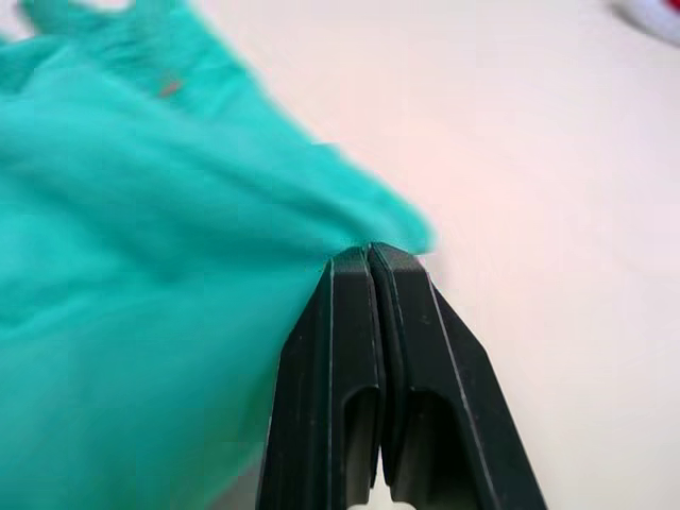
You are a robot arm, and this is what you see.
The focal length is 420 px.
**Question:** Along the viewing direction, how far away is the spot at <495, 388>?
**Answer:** 6.1 centimetres

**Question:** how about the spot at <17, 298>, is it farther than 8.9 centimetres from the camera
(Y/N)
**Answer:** Y

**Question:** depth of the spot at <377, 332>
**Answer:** 6.5 centimetres

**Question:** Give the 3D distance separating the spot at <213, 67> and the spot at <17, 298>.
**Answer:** 15.1 centimetres

